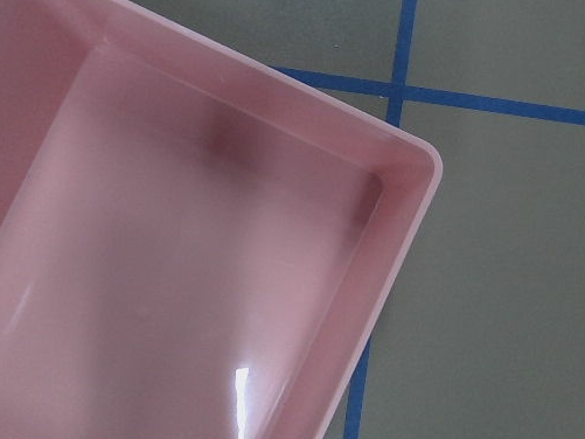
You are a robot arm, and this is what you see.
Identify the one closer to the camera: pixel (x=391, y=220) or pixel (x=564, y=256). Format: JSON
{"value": "pixel (x=391, y=220)"}
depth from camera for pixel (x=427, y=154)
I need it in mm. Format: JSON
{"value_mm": 268}
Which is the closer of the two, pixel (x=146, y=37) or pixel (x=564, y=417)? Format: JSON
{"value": "pixel (x=146, y=37)"}
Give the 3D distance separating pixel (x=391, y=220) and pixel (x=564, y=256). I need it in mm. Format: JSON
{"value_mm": 145}
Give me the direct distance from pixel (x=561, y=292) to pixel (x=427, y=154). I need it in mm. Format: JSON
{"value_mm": 176}
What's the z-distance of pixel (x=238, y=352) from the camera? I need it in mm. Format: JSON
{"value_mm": 365}
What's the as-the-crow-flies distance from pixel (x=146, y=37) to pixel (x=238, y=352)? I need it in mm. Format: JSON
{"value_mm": 205}
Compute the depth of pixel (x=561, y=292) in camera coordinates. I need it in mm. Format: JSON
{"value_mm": 368}
